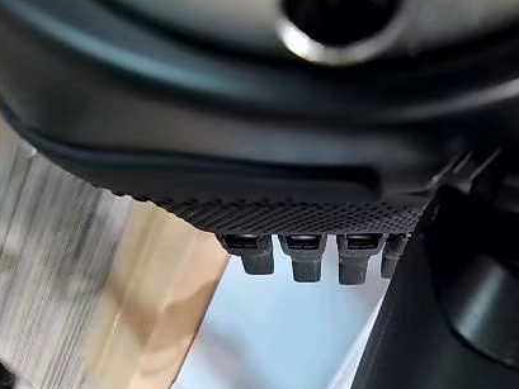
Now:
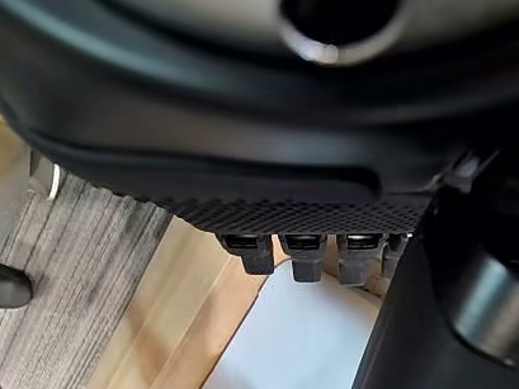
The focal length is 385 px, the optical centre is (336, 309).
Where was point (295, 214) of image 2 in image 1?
on the gripper
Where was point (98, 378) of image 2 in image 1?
[94, 338]
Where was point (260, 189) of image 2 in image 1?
on the gripper
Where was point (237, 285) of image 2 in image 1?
hidden
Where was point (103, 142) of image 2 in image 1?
on the gripper
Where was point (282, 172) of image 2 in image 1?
on the gripper
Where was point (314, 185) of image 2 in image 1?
on the gripper
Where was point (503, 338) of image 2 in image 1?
on the gripper
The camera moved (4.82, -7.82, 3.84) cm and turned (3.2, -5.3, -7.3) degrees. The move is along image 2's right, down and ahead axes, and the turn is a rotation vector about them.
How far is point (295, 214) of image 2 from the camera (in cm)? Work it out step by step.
Same point in image 1: it moves with the camera, so can't triangulate
Estimated depth ≈ 8.4 cm
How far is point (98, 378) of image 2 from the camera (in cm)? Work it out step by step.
Same point in image 1: (94, 338)
Lens distortion: small
Without the rotation = (94, 338) rotated by (-3.2, 5.3, 7.3) degrees = (137, 330)
Disparity in y = 330 - 378 = -48 px
Pixels from centre = 330 - 309 = 21 px
Depth = (focal length * move down - pixels from centre * move ahead) / disparity = (385 * (-7.82) - 21 * 3.84) / (-48) = (-3010.7 - 80.64) / (-48) = -3091.34 / (-48) = 64.4 cm
